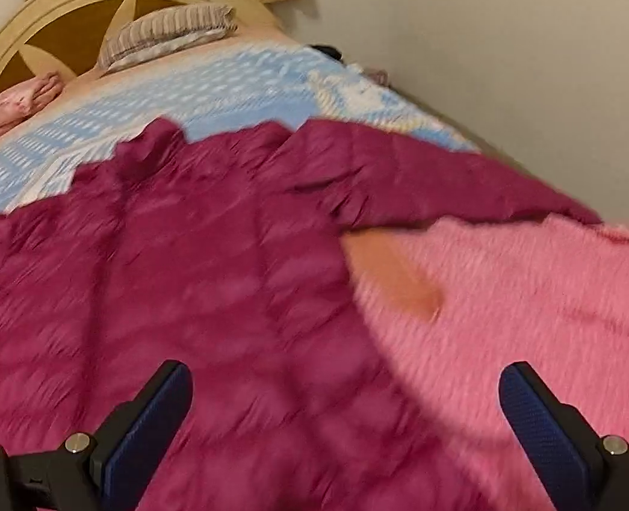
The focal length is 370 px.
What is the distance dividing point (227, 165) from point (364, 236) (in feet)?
0.606

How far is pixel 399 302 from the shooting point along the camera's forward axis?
262mm

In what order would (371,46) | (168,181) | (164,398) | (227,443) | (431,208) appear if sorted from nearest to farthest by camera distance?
(164,398)
(227,443)
(431,208)
(168,181)
(371,46)

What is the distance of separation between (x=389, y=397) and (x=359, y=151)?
256 mm

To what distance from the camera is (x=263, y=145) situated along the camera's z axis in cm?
40.1

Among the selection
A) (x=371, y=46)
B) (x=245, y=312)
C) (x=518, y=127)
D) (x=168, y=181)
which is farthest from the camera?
(x=371, y=46)

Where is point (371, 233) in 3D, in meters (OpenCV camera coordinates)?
(0.048, -0.019, 0.318)

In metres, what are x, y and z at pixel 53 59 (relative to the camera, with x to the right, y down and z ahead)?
(-1.280, -0.933, 1.285)

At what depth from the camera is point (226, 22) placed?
1.273 metres

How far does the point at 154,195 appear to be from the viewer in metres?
0.405

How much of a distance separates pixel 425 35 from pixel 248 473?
1.800 metres

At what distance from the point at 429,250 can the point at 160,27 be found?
1488 millimetres

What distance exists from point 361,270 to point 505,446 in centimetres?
16.5

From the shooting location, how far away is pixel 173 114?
0.644 meters

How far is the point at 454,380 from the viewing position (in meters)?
0.210

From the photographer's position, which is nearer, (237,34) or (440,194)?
(440,194)

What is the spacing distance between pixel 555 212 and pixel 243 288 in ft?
1.068

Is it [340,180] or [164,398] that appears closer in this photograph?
[164,398]

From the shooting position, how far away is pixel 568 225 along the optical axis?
1.052 feet

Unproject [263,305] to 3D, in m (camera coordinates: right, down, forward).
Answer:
(-0.035, 0.035, 0.258)

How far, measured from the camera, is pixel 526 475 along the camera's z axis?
6.24 inches

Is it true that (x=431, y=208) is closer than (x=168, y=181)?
Yes

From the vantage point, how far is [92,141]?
2.076 feet
